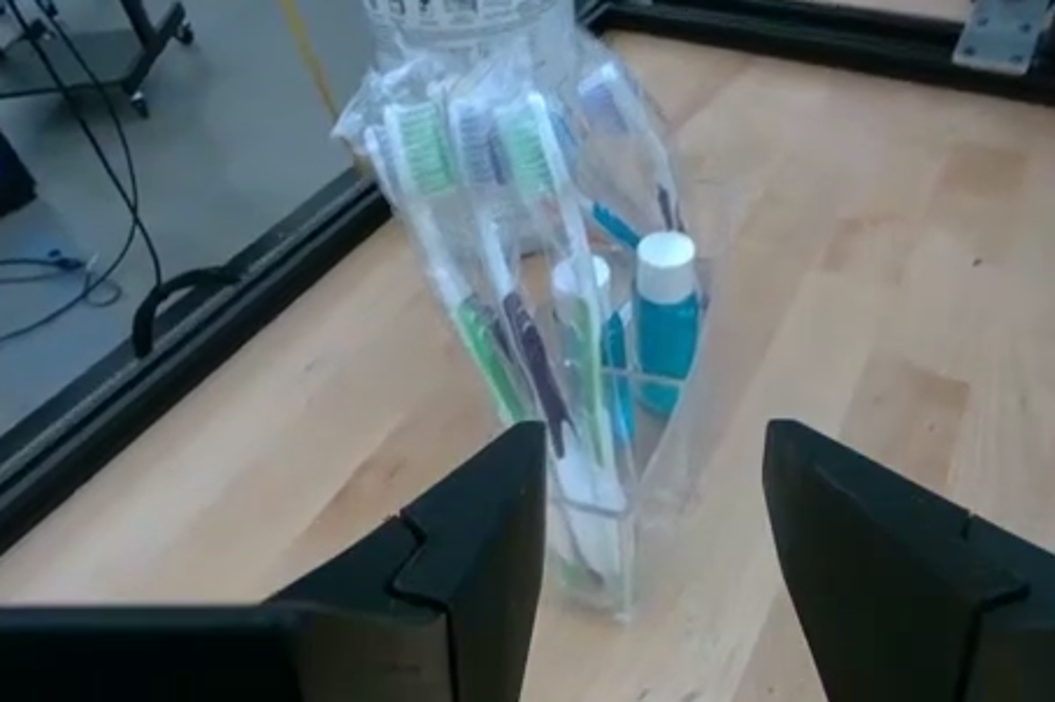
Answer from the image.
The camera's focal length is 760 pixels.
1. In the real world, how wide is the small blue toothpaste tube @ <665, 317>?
2.7 cm.
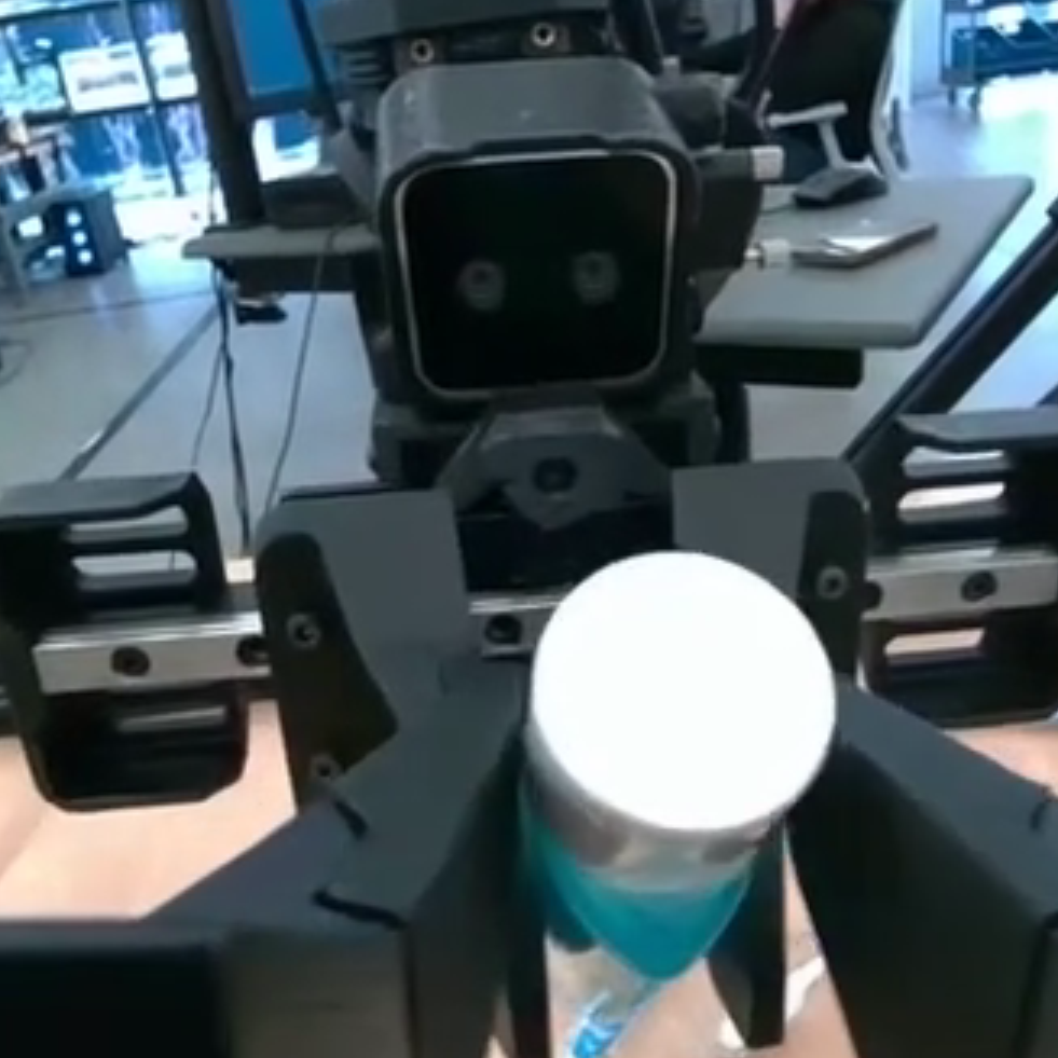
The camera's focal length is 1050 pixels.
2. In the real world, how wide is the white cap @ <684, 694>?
2.2 cm.
